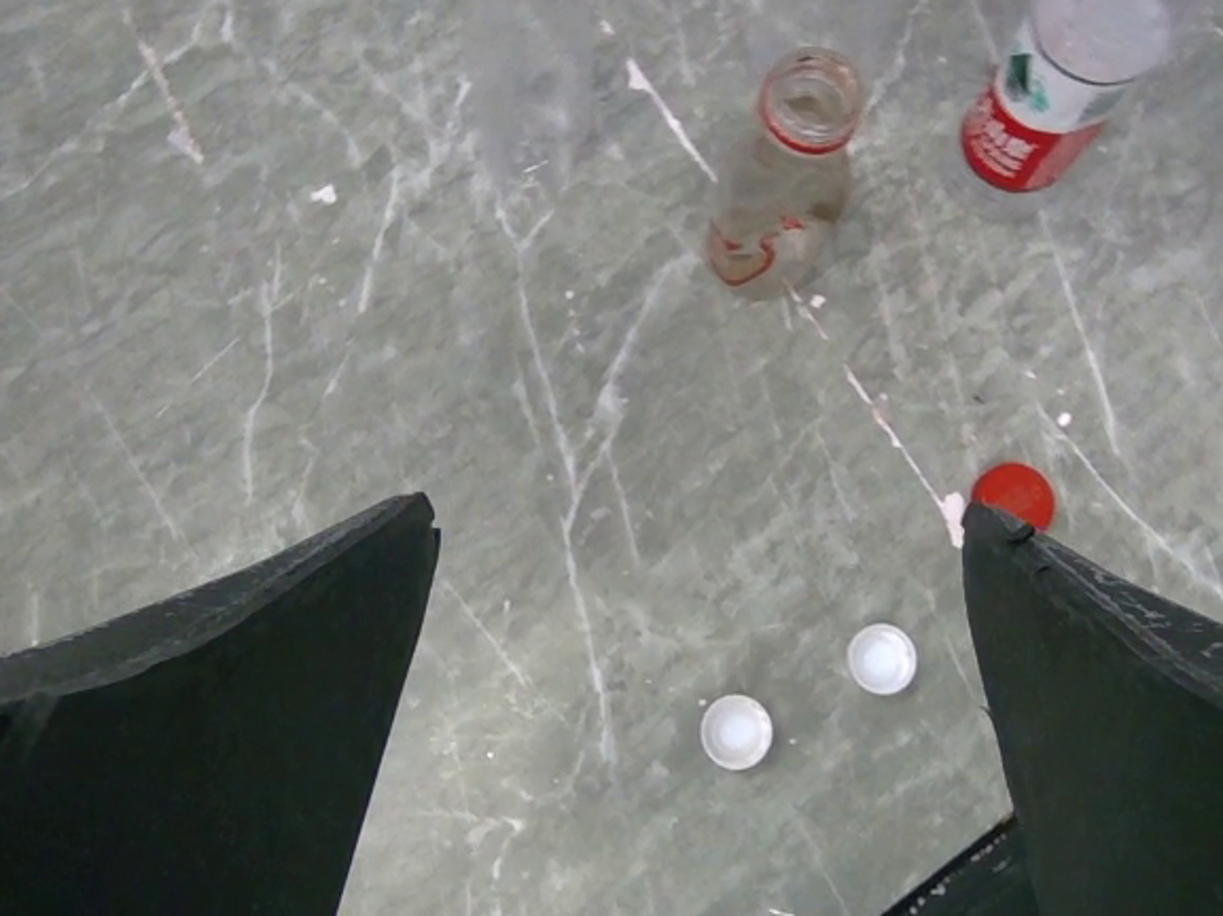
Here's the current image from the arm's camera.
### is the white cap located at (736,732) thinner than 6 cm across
Yes.

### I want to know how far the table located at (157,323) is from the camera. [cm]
Somewhere near 43.6 cm.

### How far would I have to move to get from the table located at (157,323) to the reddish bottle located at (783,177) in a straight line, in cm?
It comes to 30.8 cm.

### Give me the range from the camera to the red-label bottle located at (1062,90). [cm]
Around 40.2 cm.

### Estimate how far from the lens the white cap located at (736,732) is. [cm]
About 40.1 cm.

